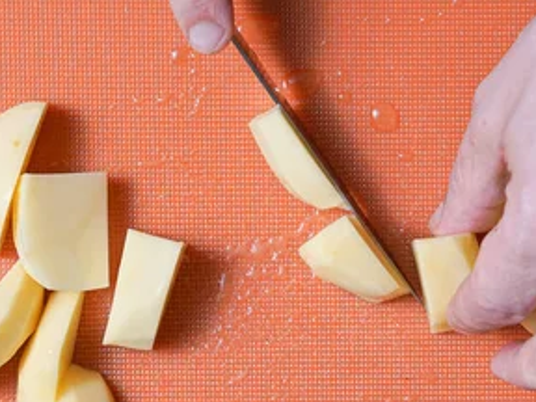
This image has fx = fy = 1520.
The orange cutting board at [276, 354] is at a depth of 22 inches.
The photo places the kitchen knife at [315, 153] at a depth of 22 inches.
